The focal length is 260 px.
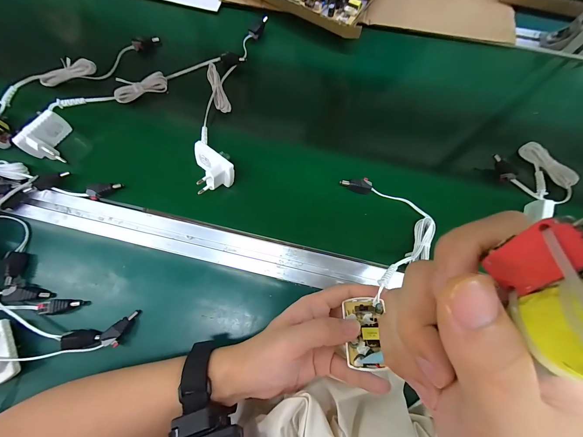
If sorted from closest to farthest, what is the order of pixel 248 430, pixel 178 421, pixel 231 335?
pixel 178 421
pixel 248 430
pixel 231 335

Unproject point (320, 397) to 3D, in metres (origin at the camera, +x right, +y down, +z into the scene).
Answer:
(0.028, 0.174, 0.250)

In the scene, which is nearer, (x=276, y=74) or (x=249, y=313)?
(x=249, y=313)

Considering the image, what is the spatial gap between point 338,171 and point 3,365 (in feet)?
1.750

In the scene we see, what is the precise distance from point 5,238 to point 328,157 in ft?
1.628

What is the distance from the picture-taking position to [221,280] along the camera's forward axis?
1.005 feet

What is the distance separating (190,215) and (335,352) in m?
0.309

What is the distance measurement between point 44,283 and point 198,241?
0.589ft

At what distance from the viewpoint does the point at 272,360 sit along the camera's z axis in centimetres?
20.1

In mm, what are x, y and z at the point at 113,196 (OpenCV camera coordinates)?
(-229, -28, 327)

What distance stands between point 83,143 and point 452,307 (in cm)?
48.3

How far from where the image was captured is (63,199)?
1.067 ft

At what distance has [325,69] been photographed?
942 millimetres

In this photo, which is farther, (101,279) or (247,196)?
(247,196)

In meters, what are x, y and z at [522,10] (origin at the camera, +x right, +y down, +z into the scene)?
(0.389, -0.350, 0.440)

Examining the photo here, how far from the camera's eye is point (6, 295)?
0.270 metres

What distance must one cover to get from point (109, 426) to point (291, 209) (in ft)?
1.293

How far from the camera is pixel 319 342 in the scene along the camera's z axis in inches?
7.73

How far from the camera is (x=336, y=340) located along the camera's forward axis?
0.644ft

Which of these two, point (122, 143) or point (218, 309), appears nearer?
point (218, 309)

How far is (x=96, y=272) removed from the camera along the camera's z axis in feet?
0.953

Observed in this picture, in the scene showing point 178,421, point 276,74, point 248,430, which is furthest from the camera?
point 276,74

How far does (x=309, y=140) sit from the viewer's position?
3.415ft
